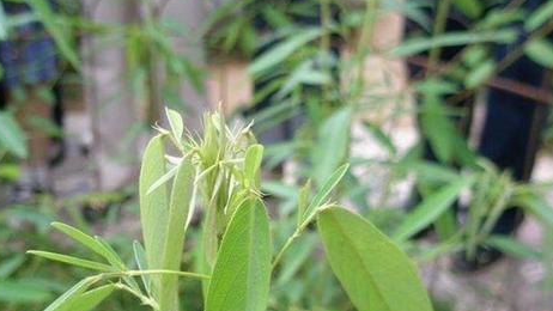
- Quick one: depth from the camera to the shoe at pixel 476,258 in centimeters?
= 378
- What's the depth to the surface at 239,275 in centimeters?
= 127
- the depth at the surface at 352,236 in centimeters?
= 134
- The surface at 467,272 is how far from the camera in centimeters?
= 381
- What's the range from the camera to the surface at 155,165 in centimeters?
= 132
